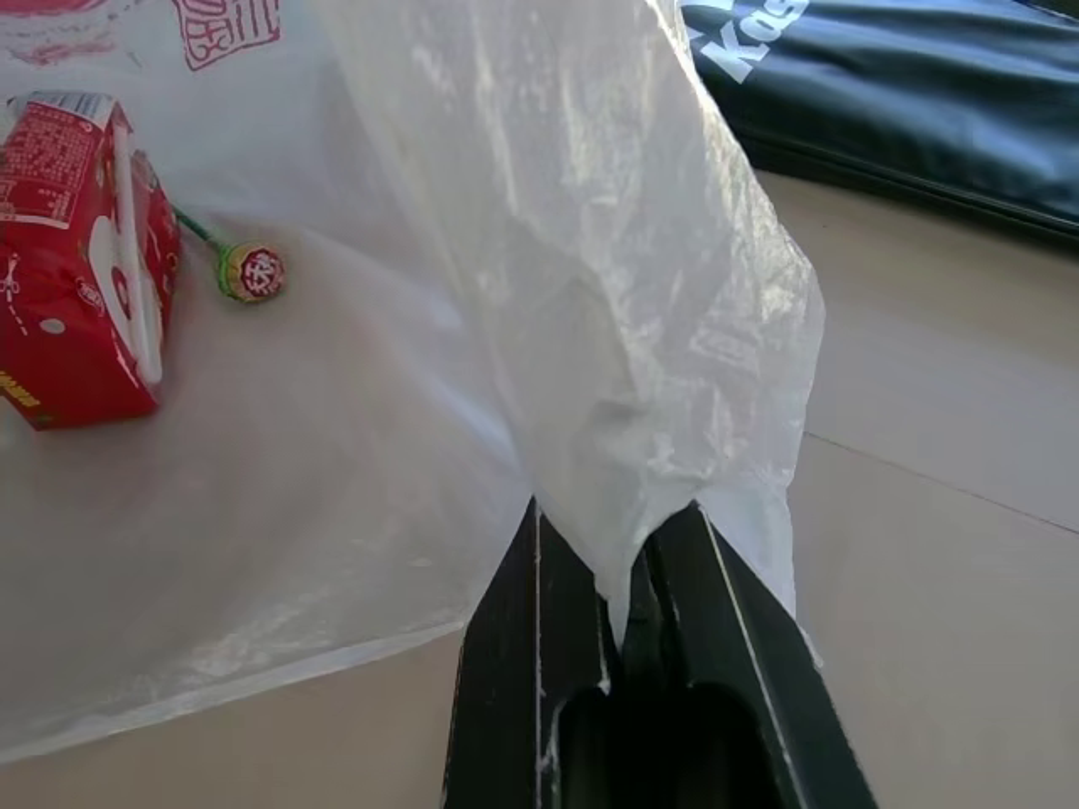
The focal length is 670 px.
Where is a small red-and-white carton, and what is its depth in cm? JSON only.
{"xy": [76, 262], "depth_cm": 18.5}
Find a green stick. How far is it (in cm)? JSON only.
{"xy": [248, 268], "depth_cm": 24.2}
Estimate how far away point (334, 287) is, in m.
0.255
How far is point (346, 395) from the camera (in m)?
0.230
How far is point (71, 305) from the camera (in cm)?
18.3
